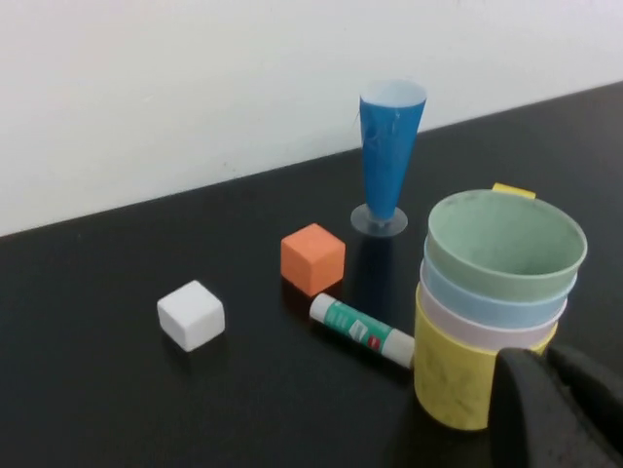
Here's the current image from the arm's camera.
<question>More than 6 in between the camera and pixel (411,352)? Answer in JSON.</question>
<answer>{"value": true}</answer>
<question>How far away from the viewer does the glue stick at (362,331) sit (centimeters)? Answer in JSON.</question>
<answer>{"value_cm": 41.0}</answer>
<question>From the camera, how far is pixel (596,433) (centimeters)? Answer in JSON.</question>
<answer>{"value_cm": 8.2}</answer>
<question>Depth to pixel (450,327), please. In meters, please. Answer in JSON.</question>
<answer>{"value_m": 0.321}</answer>
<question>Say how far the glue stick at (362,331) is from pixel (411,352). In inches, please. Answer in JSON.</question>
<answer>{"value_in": 1.4}</answer>
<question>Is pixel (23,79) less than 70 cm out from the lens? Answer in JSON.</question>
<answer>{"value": true}</answer>
